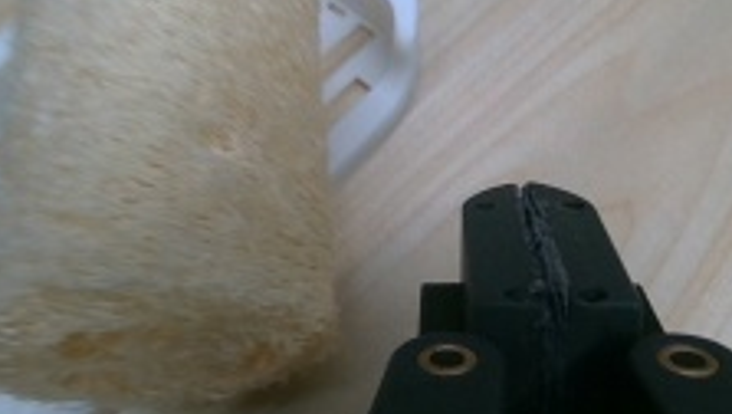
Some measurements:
The real-world distance between the point at <96, 376> and the tan loofah roll located at <159, 136> is approximately 37 millimeters.
Out of the point at <530, 1> and the tan loofah roll located at <159, 136>, closest to the camera is the tan loofah roll located at <159, 136>.
The camera sees the point at <123, 336> at a depth of 101 millimeters.
